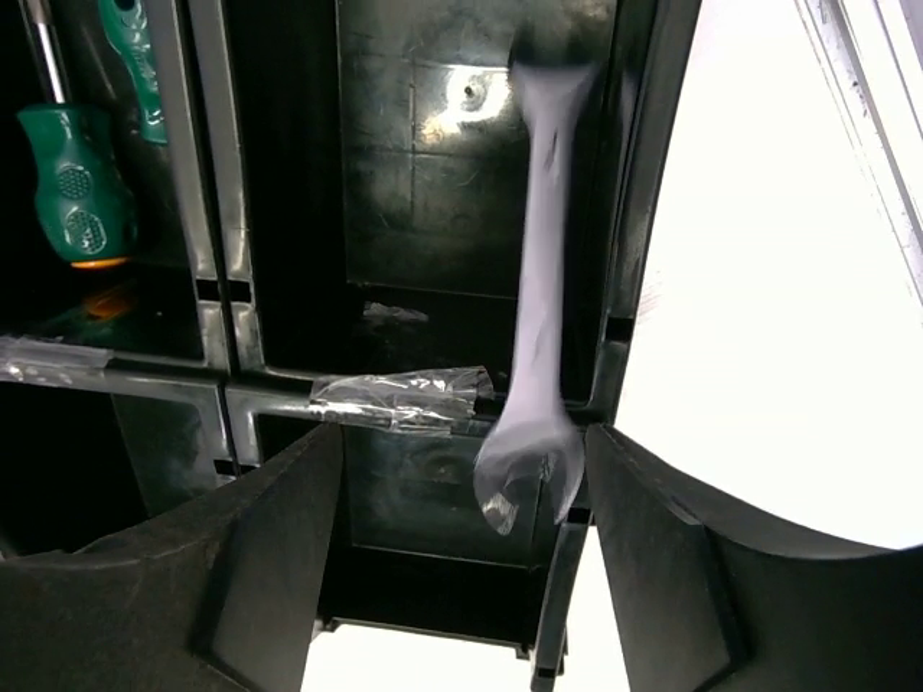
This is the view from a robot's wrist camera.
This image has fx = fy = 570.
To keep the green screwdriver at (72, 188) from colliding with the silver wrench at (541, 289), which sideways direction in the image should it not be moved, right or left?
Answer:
right
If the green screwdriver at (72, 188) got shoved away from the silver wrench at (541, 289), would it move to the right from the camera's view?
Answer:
no
